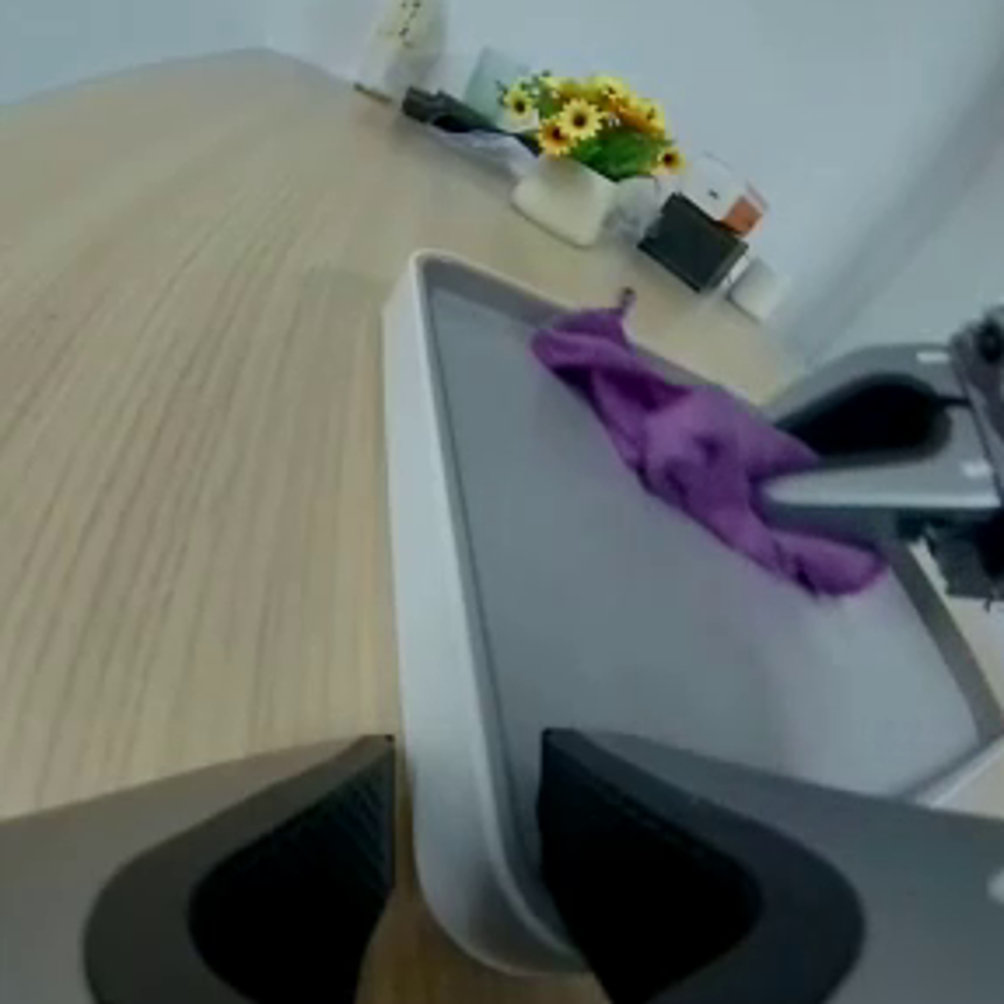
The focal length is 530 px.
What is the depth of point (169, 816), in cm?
5.8
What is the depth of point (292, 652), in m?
0.12
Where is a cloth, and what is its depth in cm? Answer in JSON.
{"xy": [683, 425], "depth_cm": 20.5}
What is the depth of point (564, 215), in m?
0.51
